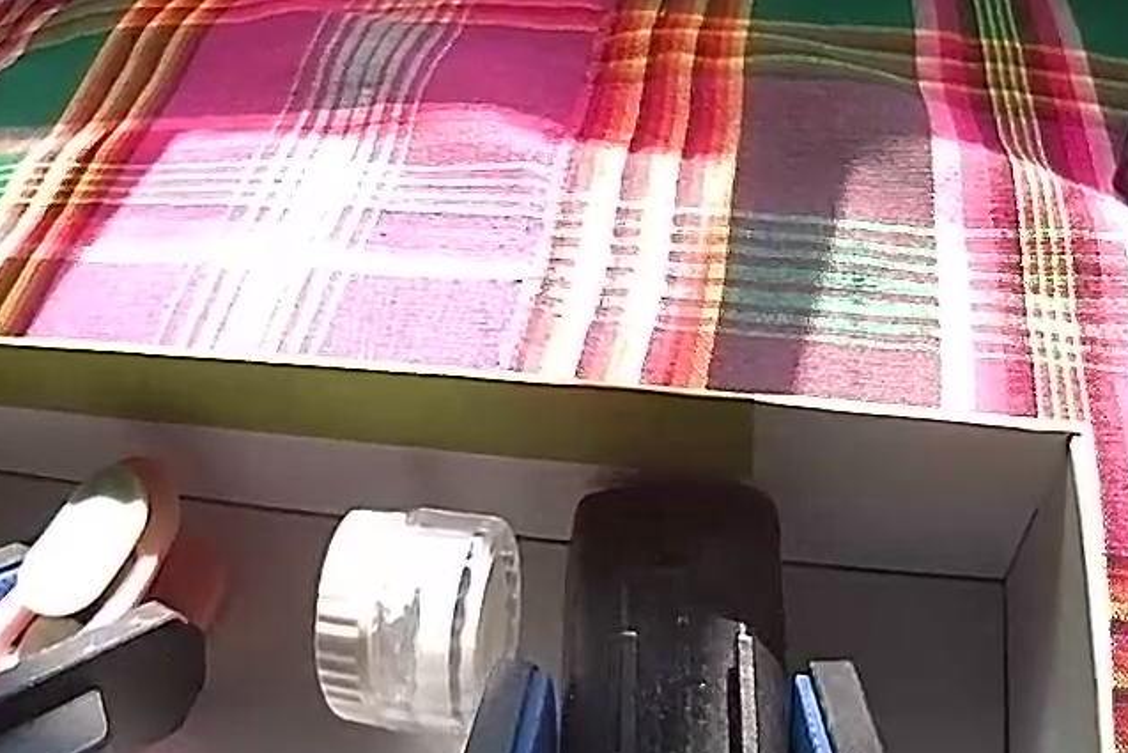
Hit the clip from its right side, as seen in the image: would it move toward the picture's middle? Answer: no
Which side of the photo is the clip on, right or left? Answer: left
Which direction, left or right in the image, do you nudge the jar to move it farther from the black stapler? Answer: left
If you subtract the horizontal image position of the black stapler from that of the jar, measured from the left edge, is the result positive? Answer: no
